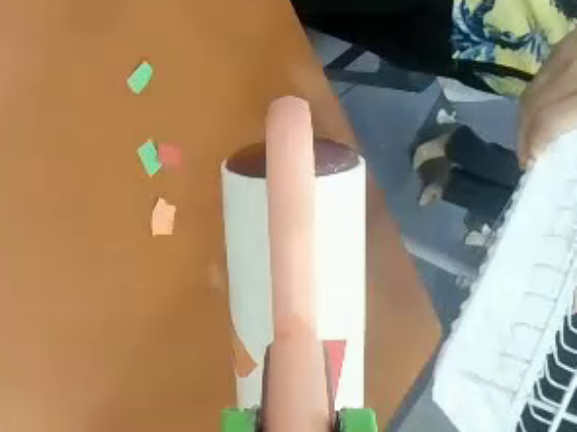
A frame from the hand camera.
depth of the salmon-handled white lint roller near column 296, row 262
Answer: 6.1 inches
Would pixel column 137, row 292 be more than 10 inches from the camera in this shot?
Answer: yes
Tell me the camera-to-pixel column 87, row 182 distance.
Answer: 20.0 inches
